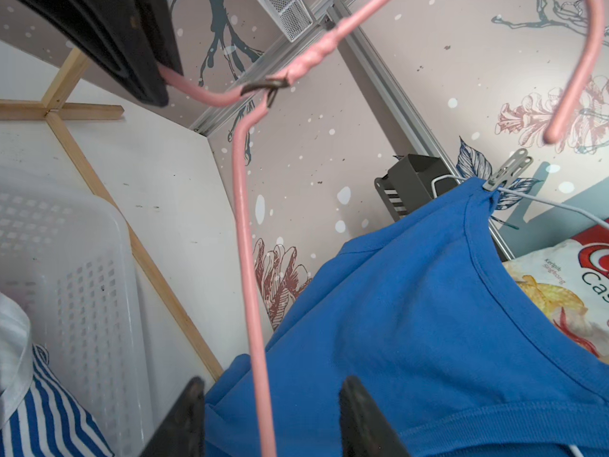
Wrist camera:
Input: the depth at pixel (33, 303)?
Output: 31.2 cm.
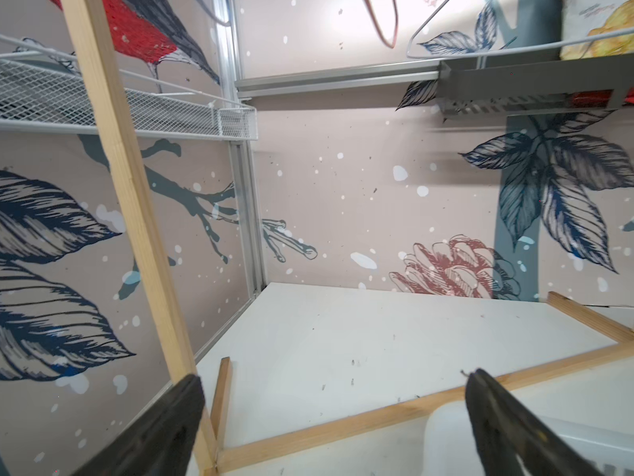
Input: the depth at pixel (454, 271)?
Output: 58.4 cm.
